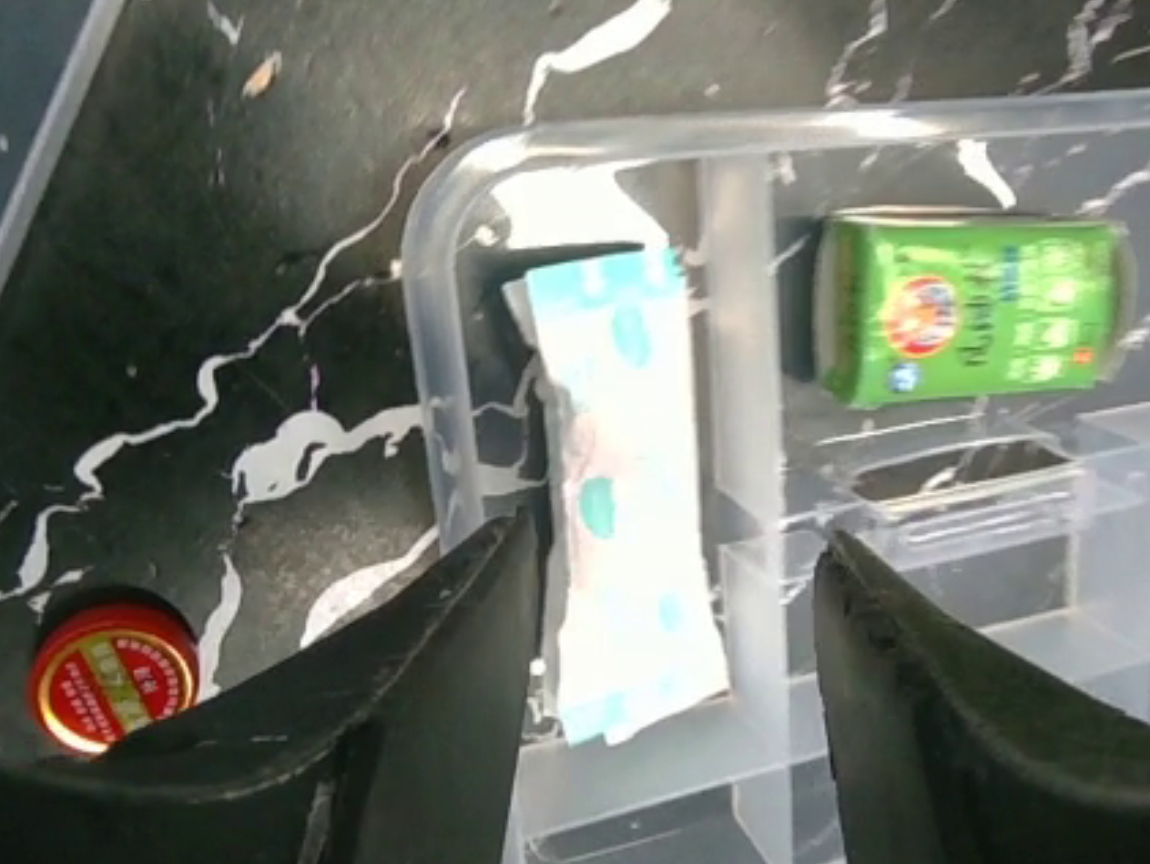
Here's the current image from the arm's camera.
### With x counting up from the image's left edge, would assigning the green packet at (x=962, y=304)'s x to the white sachet at (x=618, y=493) by mistake give an x that is too large or too small? Answer in JSON.
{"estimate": "too large"}

### For someone facing the camera, would it be right to tell them the small red cap at (x=107, y=671) is on their left compared to the white sachet at (x=618, y=493)? Answer in JSON.
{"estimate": "no"}

### If the green packet at (x=962, y=304) were slid straight toward the small red cap at (x=107, y=671), would it move left or right across the image? Answer in JSON.
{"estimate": "left"}

### With y measured upward from the image's bottom edge, is the y of the white sachet at (x=618, y=493) greater than the y of the small red cap at (x=107, y=671)? Answer in JSON.
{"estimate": "yes"}

